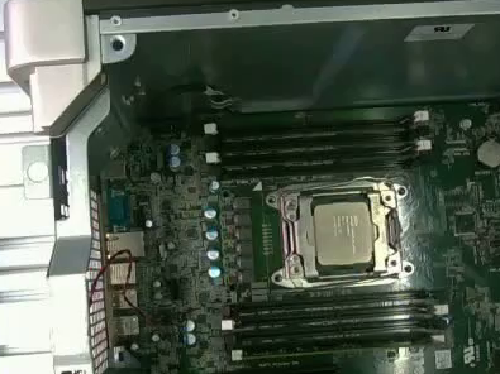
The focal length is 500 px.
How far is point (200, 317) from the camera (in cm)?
35.5
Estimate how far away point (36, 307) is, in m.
0.372
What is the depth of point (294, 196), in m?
0.358
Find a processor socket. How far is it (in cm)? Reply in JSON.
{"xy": [339, 226], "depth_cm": 35.2}
